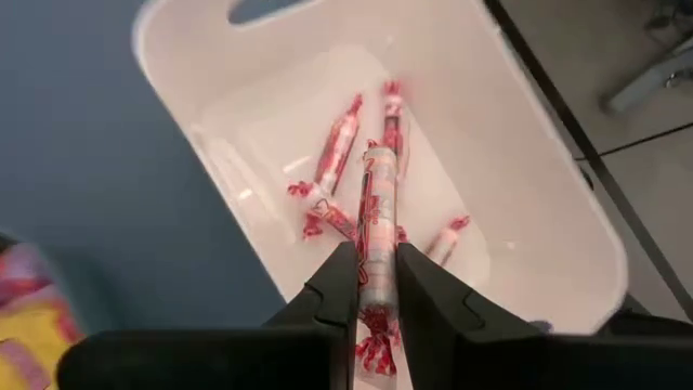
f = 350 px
At which pixel can you see a pink-white stick, and how far away, in mm? -> <377, 217>, 110 mm
How far back from the lens is point <91, 290>? No need to be exact. -> 169 mm
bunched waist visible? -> Nope
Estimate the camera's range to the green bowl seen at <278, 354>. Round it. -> Not in view
Length of the straight line joining point <136, 120> and point <68, 335>? No need to be exact. -> 108 mm
